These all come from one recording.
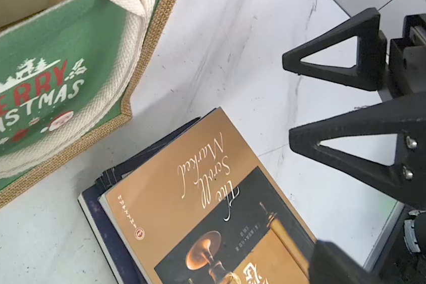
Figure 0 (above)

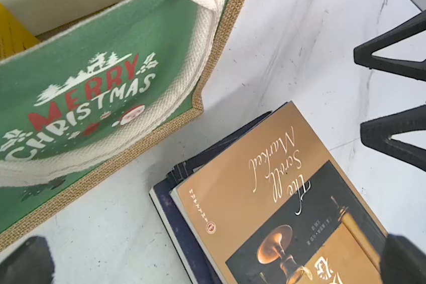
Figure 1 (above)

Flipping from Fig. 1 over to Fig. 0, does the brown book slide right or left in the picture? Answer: left
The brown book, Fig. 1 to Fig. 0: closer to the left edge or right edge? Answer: left edge
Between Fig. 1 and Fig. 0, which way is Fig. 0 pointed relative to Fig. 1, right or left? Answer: right
